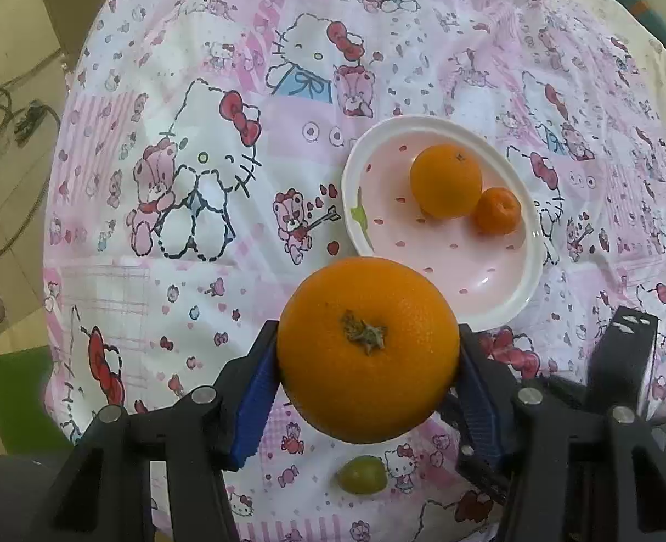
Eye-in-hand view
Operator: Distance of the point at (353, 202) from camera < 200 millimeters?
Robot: Nope
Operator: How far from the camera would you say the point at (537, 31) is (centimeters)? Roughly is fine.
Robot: Roughly 37 centimeters
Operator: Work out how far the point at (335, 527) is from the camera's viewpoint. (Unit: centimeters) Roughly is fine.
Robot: Roughly 19 centimeters
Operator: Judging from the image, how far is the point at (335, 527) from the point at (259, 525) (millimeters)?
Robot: Roughly 52 millimeters
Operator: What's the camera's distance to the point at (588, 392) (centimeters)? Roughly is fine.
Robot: Roughly 11 centimeters
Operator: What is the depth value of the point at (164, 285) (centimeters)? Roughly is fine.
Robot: Roughly 20 centimeters
